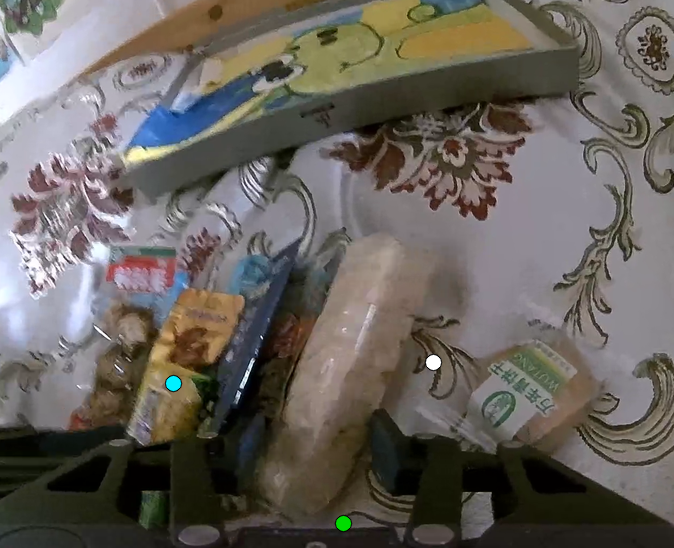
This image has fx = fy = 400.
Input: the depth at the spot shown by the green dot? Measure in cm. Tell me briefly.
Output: Roughly 13.7 centimeters.
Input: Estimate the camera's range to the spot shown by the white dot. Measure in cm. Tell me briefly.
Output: It's roughly 18.8 centimeters from the lens.
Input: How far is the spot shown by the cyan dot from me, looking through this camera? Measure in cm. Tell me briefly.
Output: It's about 19.6 centimeters away.
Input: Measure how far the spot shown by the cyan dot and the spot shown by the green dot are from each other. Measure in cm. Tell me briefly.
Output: My estimate is 11.7 centimeters.
